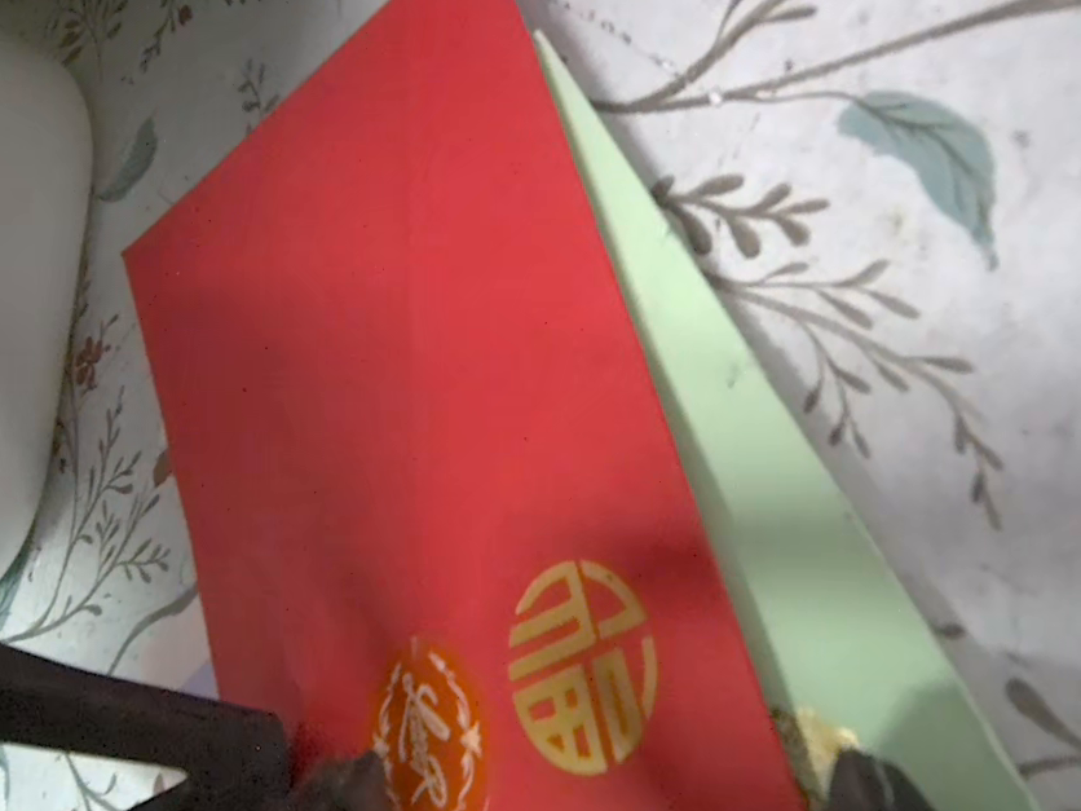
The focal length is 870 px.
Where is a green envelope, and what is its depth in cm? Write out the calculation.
Position in the image: (851, 659)
Opposite edges: (753, 659), (890, 572)
Apparent size = sqrt((890 - 753)^2 + (659 - 572)^2) = 162 px
Physical size ≈ 2.0 cm
Depth = focal length * physical size / apparent size = 870 * 2.0 / 162 = 10.7 cm
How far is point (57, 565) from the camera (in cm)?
21.2
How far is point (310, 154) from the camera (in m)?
0.168
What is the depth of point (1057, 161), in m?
0.101
